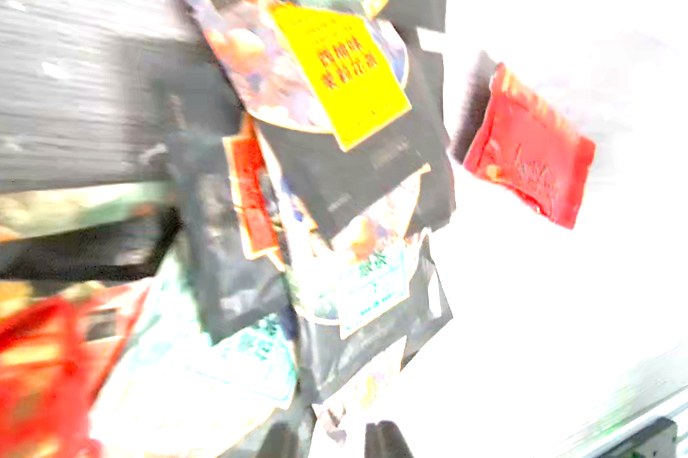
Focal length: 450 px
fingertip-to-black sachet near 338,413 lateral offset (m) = 0.007 to the right
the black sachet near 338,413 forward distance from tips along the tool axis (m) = 0.059
